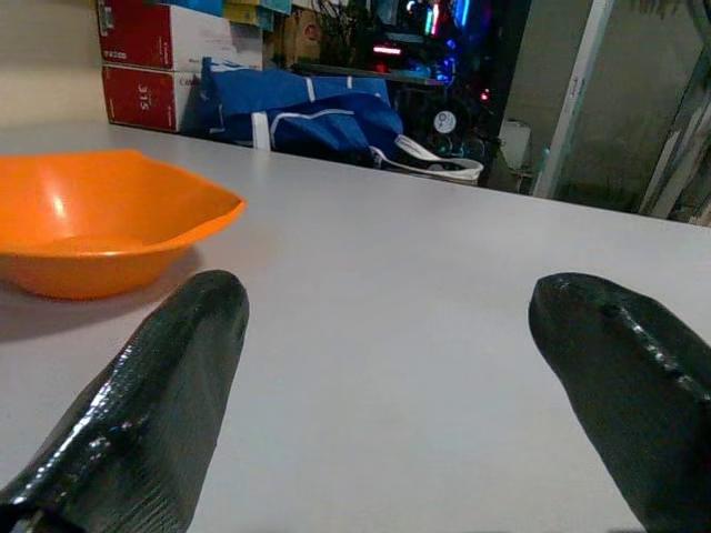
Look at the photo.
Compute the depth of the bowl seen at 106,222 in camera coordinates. 350 millimetres
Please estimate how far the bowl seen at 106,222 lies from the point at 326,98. 504 millimetres
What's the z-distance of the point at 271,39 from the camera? 1124 millimetres
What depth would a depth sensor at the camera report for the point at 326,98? 764 millimetres
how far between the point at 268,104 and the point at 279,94 26 millimetres
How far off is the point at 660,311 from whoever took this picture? 73 millimetres
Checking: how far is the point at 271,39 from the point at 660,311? 1224 millimetres
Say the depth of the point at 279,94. 759 millimetres
